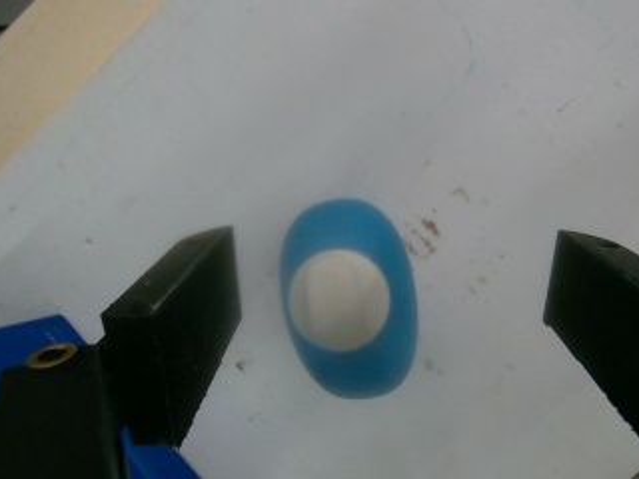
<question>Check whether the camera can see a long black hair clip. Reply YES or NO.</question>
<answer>NO</answer>
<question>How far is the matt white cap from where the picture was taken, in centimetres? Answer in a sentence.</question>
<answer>Its depth is about 13.1 cm.</answer>
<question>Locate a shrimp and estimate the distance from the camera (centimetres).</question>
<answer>No shrimp in view, so I can't say.</answer>
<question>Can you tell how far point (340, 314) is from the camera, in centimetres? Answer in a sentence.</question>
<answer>Its depth is about 13.2 cm.</answer>
